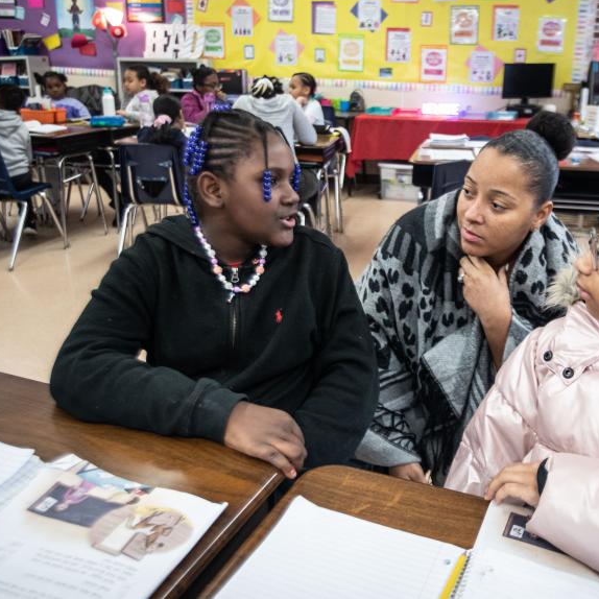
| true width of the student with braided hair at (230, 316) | 1.4 ft |
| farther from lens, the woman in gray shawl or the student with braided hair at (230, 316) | The woman in gray shawl |
